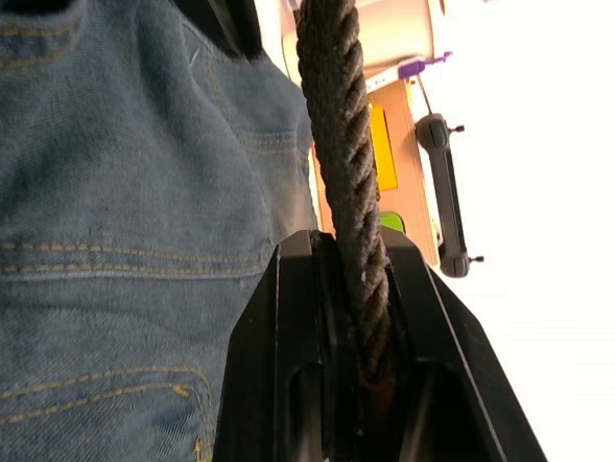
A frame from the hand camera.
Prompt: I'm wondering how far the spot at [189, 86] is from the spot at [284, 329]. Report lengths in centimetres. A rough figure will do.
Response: 16

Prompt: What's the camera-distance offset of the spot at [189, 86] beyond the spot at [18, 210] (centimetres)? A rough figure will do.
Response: 8

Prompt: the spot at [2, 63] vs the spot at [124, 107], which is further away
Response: spot at [124, 107]

